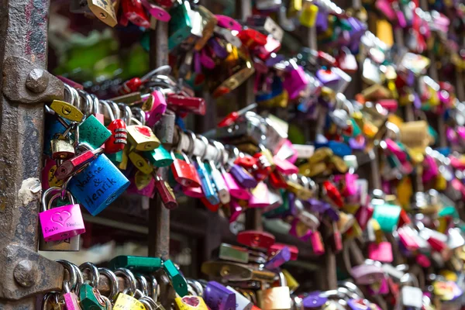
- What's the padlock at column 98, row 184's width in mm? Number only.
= 45
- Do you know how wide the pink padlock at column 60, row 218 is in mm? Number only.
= 37
